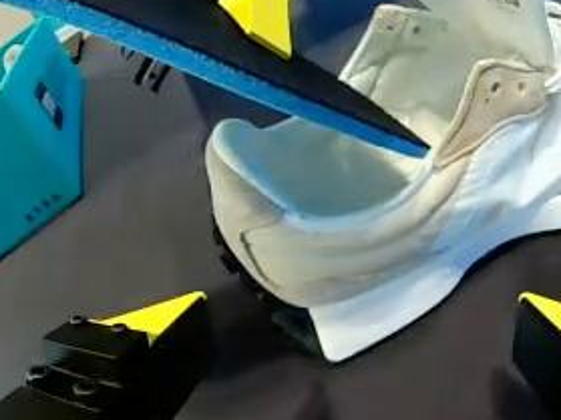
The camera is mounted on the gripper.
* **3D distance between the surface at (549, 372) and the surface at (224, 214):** 125 mm
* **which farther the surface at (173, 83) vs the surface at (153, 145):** the surface at (173, 83)
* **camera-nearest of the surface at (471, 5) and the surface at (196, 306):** the surface at (196, 306)
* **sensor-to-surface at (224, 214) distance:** 166 mm
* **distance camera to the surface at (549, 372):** 80 mm
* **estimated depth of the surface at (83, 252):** 352 mm
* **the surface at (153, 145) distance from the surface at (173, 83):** 121 mm
